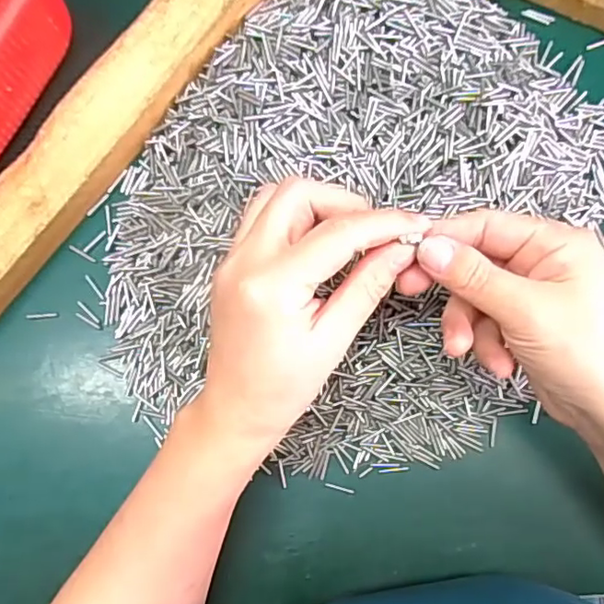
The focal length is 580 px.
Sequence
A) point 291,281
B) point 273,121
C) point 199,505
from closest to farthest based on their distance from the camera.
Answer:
point 291,281 < point 199,505 < point 273,121

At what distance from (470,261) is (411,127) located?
4.92 inches

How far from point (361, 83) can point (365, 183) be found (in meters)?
0.056

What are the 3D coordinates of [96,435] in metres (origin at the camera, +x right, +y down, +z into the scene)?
(-0.120, 0.080, 0.339)

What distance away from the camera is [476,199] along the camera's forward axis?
332 mm

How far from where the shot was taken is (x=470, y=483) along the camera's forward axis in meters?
0.318

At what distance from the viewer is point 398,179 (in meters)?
0.340

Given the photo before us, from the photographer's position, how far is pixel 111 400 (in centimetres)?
34.2

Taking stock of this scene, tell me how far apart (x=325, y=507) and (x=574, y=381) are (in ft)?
0.524

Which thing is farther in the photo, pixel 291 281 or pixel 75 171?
pixel 75 171

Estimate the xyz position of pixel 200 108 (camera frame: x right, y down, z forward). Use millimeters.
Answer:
(-56, -106, 357)

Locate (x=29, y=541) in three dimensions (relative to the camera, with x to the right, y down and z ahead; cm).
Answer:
(-15.9, 14.1, 33.1)

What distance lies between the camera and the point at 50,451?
34.3 centimetres

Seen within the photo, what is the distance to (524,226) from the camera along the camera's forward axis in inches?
9.83

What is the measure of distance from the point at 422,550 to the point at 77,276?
0.258 m

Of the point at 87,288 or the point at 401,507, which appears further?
the point at 87,288

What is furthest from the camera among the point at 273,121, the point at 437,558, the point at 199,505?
the point at 273,121

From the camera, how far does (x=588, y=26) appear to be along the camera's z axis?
359 mm

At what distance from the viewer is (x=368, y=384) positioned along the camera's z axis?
1.037 ft

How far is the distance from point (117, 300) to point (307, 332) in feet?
0.503

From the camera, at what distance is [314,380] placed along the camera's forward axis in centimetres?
25.4

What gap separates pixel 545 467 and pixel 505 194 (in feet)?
0.520

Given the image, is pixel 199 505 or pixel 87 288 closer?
pixel 199 505
